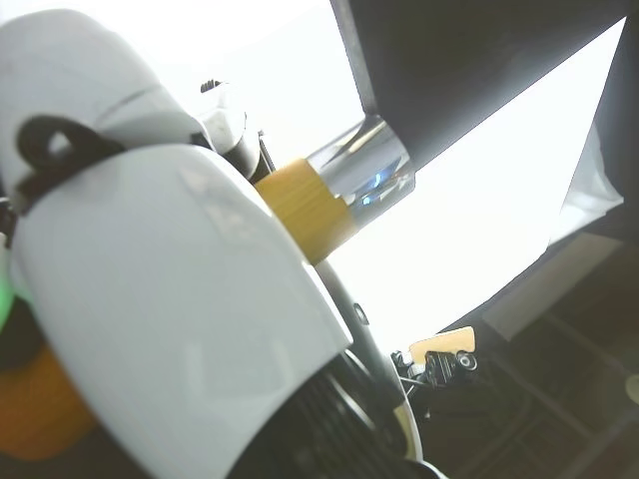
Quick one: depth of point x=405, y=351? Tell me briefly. Somewhere near 0.35 m.
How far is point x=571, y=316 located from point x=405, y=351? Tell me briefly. Around 1.97 m.
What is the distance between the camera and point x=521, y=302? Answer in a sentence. The camera is 1.89 m from point x=521, y=302.
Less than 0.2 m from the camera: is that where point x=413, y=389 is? no
